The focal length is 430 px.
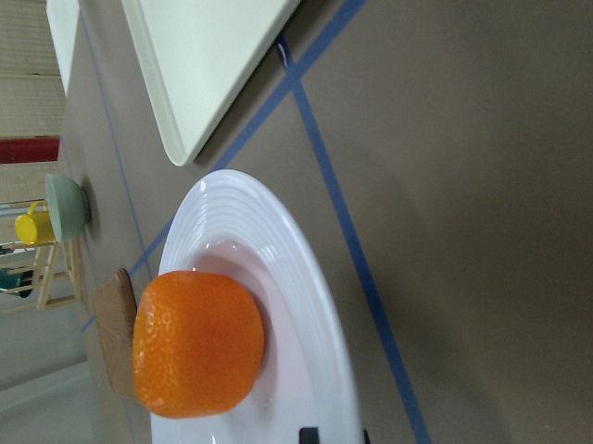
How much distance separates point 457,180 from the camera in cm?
17.9

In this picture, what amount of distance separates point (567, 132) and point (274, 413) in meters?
0.168

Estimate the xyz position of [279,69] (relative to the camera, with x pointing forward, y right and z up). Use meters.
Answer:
(0.266, -0.011, 0.094)

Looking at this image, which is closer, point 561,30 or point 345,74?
point 561,30

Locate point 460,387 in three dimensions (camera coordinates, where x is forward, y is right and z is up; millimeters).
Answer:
(191, 73, -74)

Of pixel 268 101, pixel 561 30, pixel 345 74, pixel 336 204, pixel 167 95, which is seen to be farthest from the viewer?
pixel 167 95

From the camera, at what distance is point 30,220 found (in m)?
0.920

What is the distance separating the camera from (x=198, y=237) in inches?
9.37

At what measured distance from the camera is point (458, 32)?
169 millimetres

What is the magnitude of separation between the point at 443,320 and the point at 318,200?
9.9 centimetres

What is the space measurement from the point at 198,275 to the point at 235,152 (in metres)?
0.133

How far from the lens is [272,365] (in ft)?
0.670

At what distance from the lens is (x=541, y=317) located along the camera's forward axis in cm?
15.9

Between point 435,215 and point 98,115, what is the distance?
0.604 meters

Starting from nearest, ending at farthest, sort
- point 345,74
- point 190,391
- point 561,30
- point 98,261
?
point 561,30, point 190,391, point 345,74, point 98,261

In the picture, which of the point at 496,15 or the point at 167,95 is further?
the point at 167,95

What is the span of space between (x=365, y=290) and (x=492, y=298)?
0.072 metres

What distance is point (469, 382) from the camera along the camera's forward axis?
0.613 ft

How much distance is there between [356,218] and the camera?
23.0 centimetres

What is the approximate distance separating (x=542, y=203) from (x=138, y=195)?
49.0 cm

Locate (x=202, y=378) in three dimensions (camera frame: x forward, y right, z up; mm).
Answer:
(191, -42, -71)

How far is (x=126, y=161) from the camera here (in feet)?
1.856

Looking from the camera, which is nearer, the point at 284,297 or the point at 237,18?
the point at 284,297
